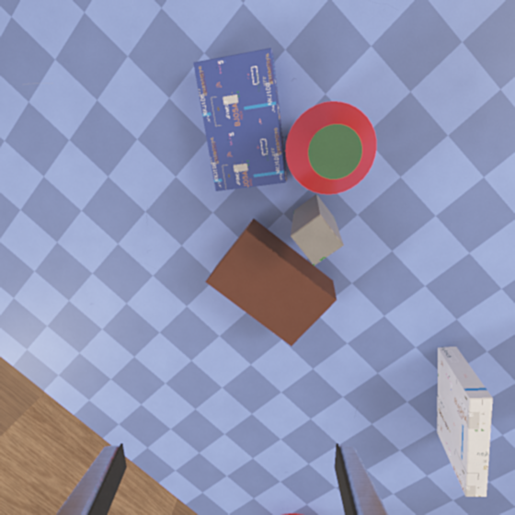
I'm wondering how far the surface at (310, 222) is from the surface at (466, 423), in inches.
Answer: approx. 9.1 in
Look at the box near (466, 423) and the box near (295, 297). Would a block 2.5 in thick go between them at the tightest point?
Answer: yes
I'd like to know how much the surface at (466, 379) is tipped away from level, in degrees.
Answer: approx. 90°
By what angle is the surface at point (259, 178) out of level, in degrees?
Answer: approx. 0°
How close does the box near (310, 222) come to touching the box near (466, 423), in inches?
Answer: approx. 7.0 in
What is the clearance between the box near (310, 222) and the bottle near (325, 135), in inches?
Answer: approx. 0.5 in
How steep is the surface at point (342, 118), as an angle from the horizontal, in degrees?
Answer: approx. 57°
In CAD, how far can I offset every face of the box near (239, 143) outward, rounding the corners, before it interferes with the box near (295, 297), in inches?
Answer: approx. 1.3 in
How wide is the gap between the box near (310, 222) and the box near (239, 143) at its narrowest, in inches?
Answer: approx. 1.1 in
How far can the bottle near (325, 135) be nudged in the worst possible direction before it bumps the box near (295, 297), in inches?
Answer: approx. 2.5 in
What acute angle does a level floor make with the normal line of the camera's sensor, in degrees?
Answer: approx. 70°
